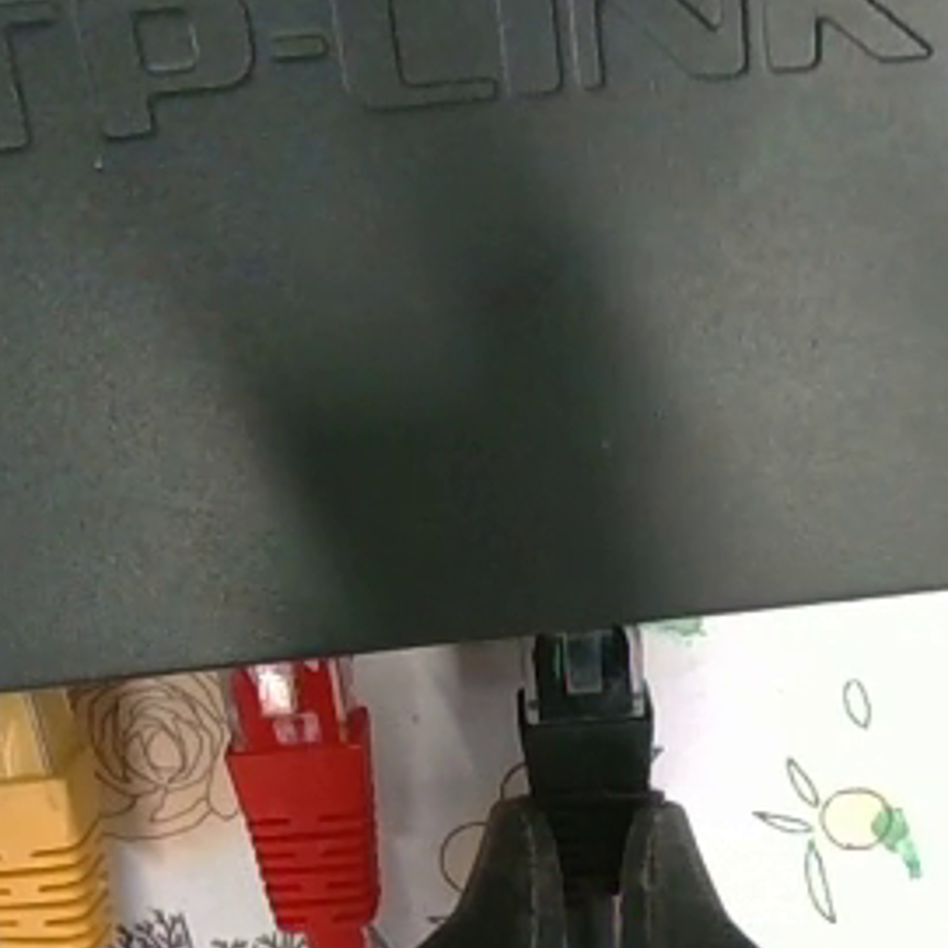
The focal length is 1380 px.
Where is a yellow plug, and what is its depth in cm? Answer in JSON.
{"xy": [19, 785], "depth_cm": 13.4}
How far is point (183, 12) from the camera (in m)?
0.099
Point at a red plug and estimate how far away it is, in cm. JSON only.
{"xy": [306, 732], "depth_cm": 13.7}
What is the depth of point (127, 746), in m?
0.151
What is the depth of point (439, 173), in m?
0.105
